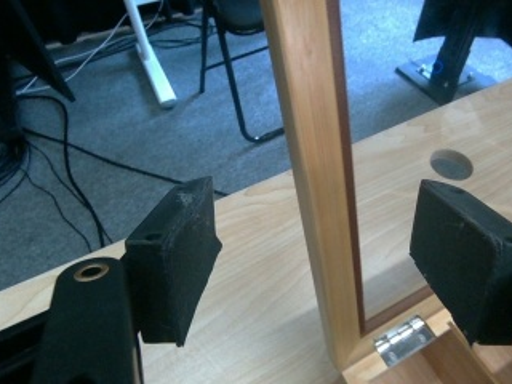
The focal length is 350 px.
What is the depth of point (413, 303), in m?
0.22
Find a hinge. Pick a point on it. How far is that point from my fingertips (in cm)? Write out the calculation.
Where the fingertips would meet: pixel (312, 215), depth ≈ 11.4 cm
Hinge: pixel (407, 338), depth ≈ 22.2 cm
Forward = object depth - fingertip depth = 22.2 - 11.4 = 10.8 cm
Right of the fingertips ≈ 7.0 cm
Down from the fingertips ≈ 8.6 cm
Distance = √(forward² + right² + down²) = √(10.8² + 7.0² + 8.6²) = 15.5 cm
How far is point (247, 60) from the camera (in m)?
1.56
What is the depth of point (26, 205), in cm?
110.1
